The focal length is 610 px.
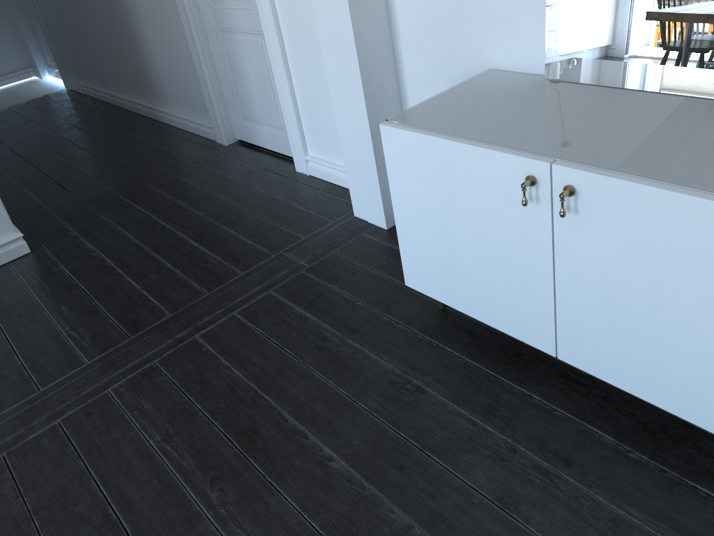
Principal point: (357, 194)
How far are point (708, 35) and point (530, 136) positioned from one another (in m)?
6.27

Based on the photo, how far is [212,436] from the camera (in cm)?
186

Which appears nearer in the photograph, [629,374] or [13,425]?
[629,374]

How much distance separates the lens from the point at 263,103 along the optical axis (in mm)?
3638

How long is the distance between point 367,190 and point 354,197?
0.41 feet

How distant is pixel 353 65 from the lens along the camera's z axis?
2446 millimetres

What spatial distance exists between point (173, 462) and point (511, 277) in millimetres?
1117

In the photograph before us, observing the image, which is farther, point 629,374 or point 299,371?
point 299,371

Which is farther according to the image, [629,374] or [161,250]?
[161,250]

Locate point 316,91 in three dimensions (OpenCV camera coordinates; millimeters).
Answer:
(-205, -517, 3083)

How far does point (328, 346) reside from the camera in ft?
7.00

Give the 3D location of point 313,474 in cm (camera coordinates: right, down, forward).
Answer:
(-12, 76, 168)

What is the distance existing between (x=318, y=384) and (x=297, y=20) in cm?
175

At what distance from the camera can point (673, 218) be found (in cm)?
129

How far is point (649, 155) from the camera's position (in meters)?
8.05

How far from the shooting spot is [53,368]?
229 centimetres

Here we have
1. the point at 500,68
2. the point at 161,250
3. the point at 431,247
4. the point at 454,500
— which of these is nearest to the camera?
the point at 454,500

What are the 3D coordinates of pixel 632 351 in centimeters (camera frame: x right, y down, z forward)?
(68, 39, 152)

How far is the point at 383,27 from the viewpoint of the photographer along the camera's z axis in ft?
8.08

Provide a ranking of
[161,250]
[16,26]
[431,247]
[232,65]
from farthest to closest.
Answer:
[16,26], [232,65], [161,250], [431,247]

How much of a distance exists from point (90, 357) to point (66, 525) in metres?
0.73

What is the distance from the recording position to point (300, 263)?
2636 millimetres

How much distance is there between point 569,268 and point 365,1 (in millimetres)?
1334
